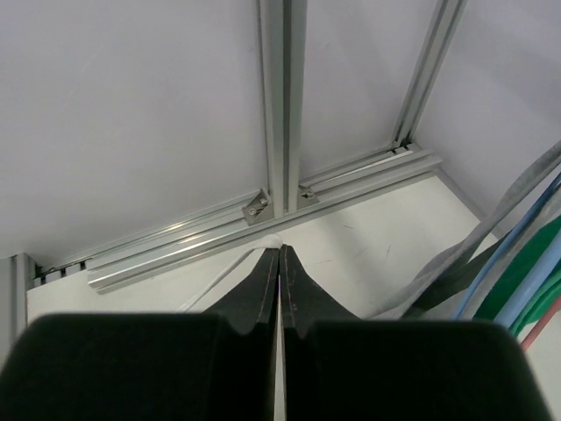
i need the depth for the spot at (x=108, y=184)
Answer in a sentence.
The range from the camera to the spot at (x=108, y=184) is 50.6 cm.

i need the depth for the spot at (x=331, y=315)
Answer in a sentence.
The range from the camera to the spot at (x=331, y=315) is 7.7 cm.

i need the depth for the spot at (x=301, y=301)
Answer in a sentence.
The range from the camera to the spot at (x=301, y=301) is 8.6 cm.

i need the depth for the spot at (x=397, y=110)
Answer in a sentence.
The range from the camera to the spot at (x=397, y=110) is 66.0 cm.

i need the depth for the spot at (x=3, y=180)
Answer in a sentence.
The range from the camera to the spot at (x=3, y=180) is 43.4 cm.

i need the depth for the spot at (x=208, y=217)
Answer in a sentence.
The range from the camera to the spot at (x=208, y=217) is 59.9 cm.

